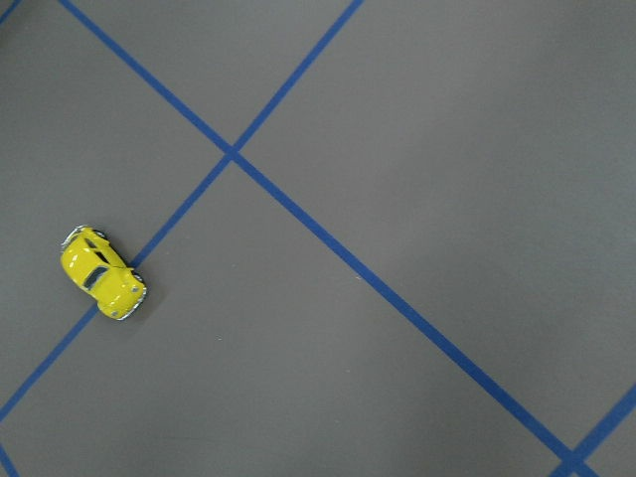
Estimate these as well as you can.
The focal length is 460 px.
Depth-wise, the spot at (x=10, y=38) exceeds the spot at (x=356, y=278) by 7.7 inches.
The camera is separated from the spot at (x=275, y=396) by 16.1 inches.
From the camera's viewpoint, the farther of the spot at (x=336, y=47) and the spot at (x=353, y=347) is the spot at (x=336, y=47).
